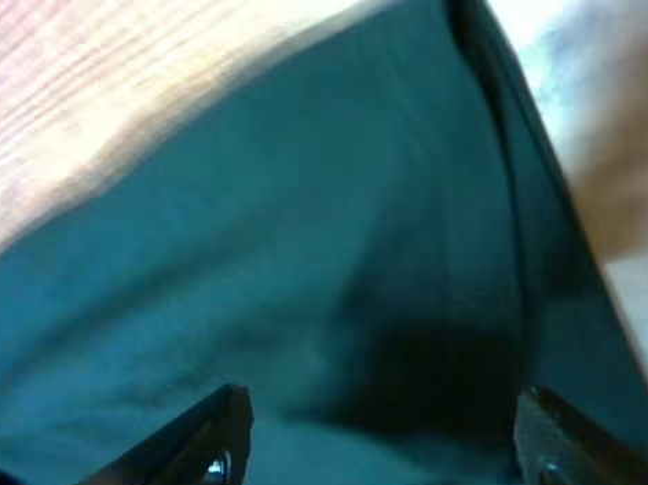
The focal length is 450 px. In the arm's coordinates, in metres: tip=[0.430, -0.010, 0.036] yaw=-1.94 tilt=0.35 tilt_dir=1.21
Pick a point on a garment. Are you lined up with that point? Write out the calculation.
Garment: at (329, 258)
Where the gripper would land: (430, 310)
Error right in the picture ≈ -0.032 m
Error up in the picture ≈ 0.011 m
Picture right, in the arm's axes = (cos(yaw), sin(yaw)) = (cos(-1.94), sin(-1.94)) = (-0.361, -0.933)
Picture up, in the arm's axes = (-sin(yaw), cos(yaw)) = (0.933, -0.361)
Move = error right × picture right + error up × picture up = -0.032 × (-0.361, -0.933) + 0.011 × (0.933, -0.361) = (0.022, 0.026) m
Goal = tip + move = (0.430, -0.010) + (0.022, 0.026) = (0.452, 0.016) m
Distance to move = √(0.022² + 0.026²) = 0.034 m
Lined up (within 0.02 m)? 0.034 ≥ 0.02, so no
